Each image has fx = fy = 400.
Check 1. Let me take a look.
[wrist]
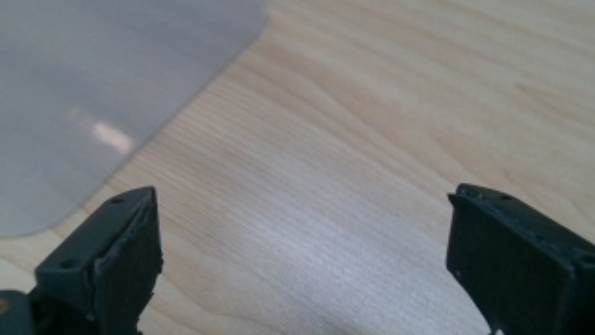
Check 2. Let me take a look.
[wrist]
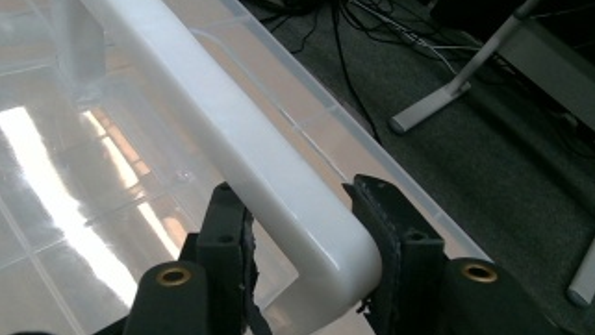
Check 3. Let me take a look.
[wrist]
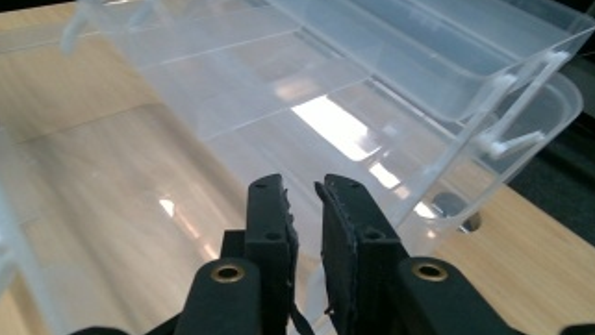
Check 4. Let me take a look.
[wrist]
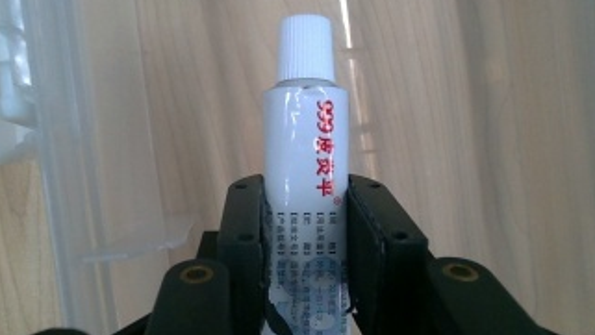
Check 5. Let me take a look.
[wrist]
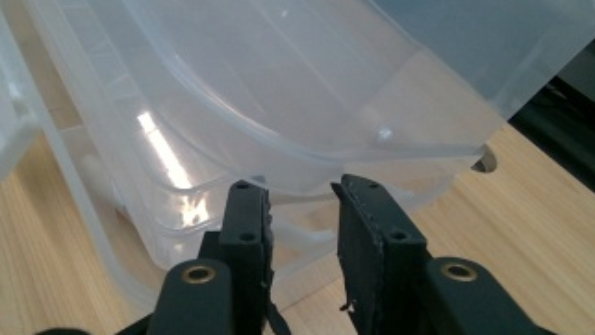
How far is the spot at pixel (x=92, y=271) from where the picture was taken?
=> 0.229 m
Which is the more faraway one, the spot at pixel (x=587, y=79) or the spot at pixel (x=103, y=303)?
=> The spot at pixel (x=587, y=79)
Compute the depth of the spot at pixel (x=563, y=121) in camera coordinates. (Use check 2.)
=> 1.831 m
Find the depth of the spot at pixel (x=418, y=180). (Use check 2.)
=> 1.377 m
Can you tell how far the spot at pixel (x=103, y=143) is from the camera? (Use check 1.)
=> 0.163 m
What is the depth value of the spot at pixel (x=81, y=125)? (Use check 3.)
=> 0.385 m
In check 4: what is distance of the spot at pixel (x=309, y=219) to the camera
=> 0.091 m
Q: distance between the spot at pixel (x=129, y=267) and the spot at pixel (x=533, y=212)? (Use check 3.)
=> 0.394 m
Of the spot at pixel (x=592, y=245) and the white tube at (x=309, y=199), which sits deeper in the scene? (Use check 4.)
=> The spot at pixel (x=592, y=245)
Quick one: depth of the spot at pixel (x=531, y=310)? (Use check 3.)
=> 0.343 m
